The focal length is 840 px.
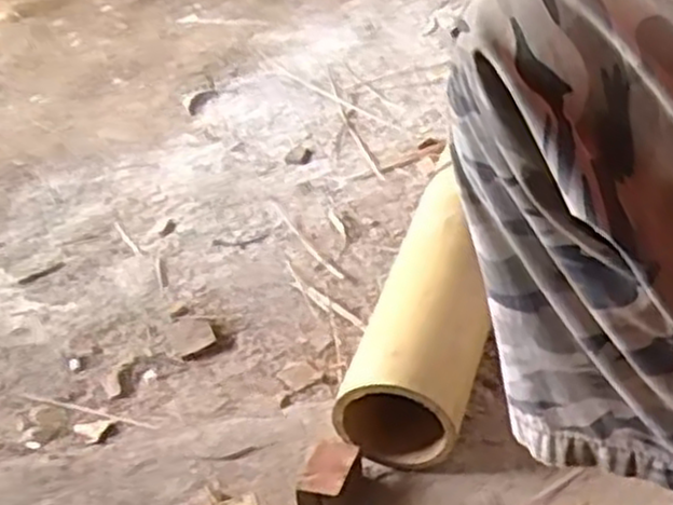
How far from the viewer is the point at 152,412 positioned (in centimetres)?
93.9

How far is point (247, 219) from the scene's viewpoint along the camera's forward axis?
1.19 meters

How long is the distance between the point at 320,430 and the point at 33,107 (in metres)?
0.94

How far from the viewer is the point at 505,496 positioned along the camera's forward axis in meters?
0.72

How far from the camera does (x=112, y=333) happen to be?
3.479ft

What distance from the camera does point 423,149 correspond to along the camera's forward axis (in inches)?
47.49

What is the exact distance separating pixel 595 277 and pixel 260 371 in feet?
1.96

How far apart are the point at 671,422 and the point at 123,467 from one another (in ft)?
1.91

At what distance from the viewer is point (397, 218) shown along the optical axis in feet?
3.64

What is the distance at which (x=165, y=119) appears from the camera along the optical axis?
1.42 metres

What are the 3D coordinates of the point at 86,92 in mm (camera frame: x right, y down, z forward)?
(-392, -263, 1530)

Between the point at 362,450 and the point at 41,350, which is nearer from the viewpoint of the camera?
the point at 362,450

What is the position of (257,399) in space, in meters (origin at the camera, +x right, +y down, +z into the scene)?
(-0.075, 0.155, 0.916)

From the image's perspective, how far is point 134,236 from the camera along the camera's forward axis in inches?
47.52

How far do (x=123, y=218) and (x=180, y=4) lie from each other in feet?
1.89

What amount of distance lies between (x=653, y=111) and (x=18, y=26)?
1612mm

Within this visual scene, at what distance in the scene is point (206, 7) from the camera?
164.3 centimetres

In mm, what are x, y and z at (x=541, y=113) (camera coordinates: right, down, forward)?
(89, -60, 355)

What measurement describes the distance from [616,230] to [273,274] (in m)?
0.75

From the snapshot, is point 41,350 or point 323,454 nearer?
point 323,454
